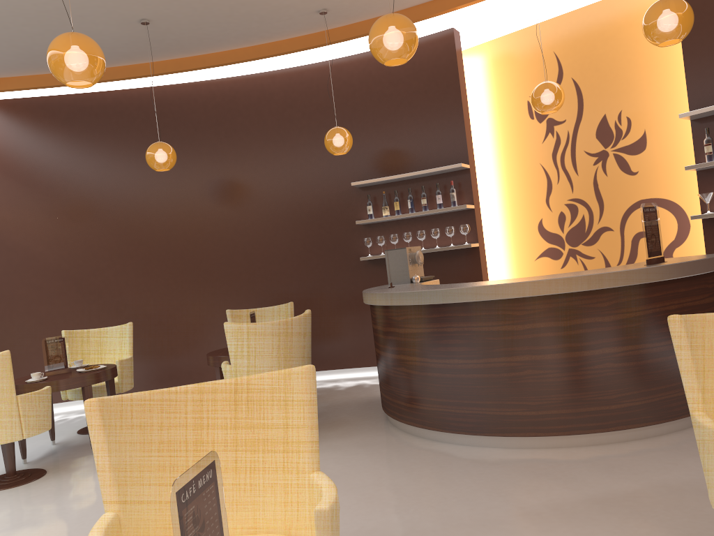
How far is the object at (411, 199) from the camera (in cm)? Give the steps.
Edges: (409, 188), (412, 213)
Actual span ≈ 28.4 cm
Apparent span = √((412 − 409)² + (213 − 188)²) = 25 px
Focal length ≈ 620 px
Depth = focal length × actual span ÷ apparent span = 620 × 28.4 ÷ 25 = 704.3 cm
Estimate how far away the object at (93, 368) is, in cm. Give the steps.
Edges: (76, 368), (105, 367)
Actual span ≈ 26.3 cm
Apparent span = √((105 − 76)² + (368 − 367)²) = 29 px
Depth = focal length × actual span ÷ apparent span = 620 × 26.3 ÷ 29 = 562.3 cm
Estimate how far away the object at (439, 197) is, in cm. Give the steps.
Edges: (437, 184), (440, 209)
Actual span ≈ 27.8 cm
Apparent span = √((440 − 437)² + (209 − 184)²) = 25 px
Depth = focal length × actual span ÷ apparent span = 620 × 27.8 ÷ 25 = 689.4 cm
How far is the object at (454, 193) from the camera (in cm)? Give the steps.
Edges: (451, 180), (454, 206)
Actual span ≈ 28.6 cm
Apparent span = √((454 − 451)² + (206 − 180)²) = 26 px
Depth = focal length × actual span ÷ apparent span = 620 × 28.6 ÷ 26 = 682.0 cm
